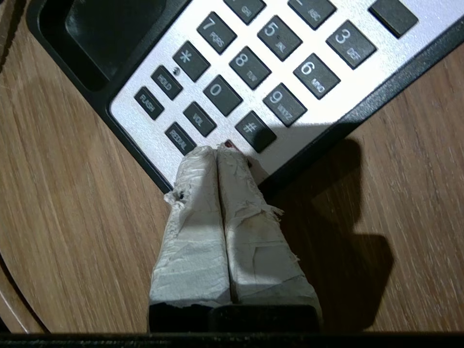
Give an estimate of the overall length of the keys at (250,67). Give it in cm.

1.4 cm

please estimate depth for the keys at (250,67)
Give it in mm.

122 mm

